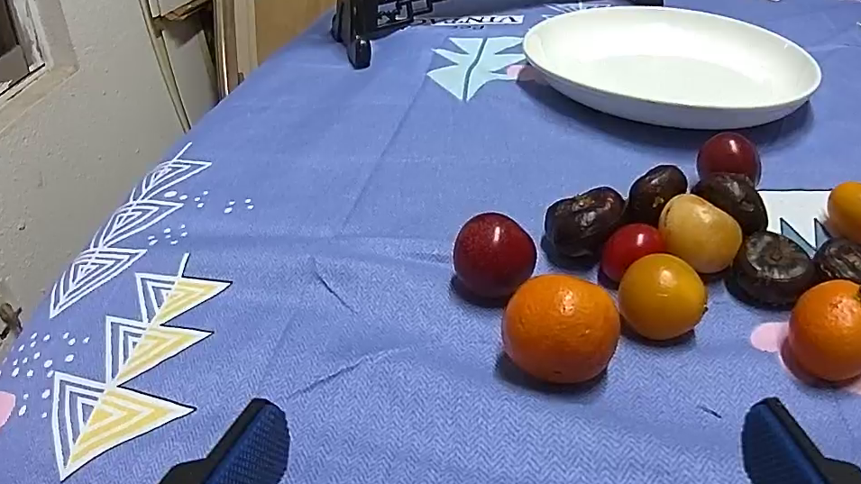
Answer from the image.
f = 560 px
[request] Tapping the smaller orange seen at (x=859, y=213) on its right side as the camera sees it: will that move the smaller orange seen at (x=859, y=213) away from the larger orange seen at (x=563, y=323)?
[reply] no
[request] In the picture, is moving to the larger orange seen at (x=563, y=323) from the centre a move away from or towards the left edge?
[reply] away from
